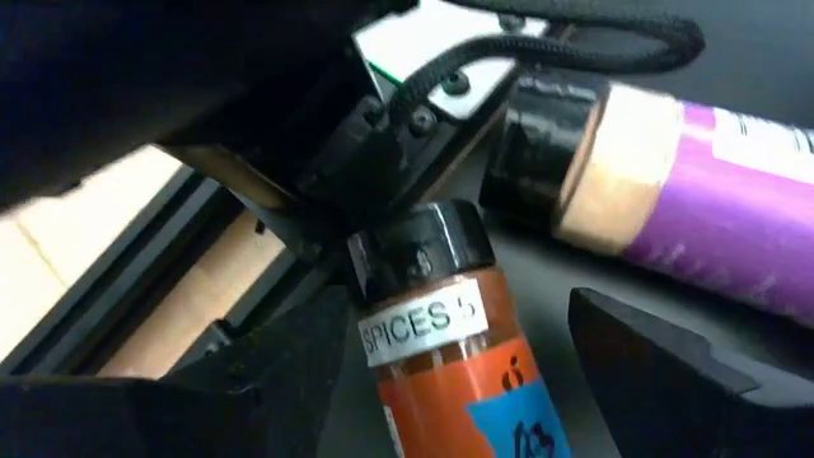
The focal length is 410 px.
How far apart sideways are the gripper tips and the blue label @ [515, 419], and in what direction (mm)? right: 15
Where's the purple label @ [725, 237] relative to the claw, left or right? right
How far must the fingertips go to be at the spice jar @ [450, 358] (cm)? 1.5
